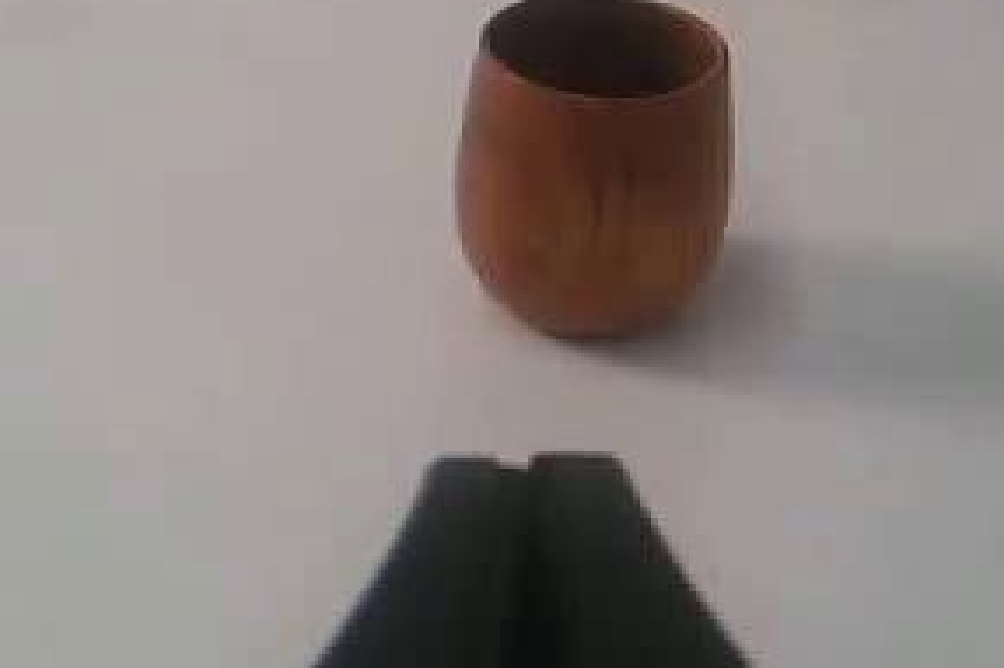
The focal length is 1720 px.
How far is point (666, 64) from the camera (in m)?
0.462
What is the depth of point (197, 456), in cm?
40.9
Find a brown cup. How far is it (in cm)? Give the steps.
Pixel: (596, 120)
Edge pixels: (460, 164), (729, 164)
Apparent size = 729 - 460 = 269 px
Actual size ≈ 6.9 cm
Distance from the camera = focal length · actual size / apparent size = 1720 · 6.9 / 269 = 44.1 cm
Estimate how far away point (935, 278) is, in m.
0.497
